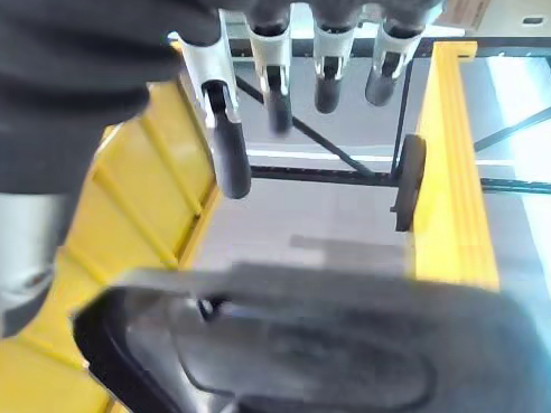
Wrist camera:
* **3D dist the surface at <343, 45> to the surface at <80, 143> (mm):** 100
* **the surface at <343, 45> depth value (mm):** 132
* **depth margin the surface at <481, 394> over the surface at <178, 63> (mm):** 73
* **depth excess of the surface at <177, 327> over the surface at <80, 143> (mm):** 49
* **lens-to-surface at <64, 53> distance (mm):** 58
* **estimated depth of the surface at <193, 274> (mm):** 126
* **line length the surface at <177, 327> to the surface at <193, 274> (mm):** 18
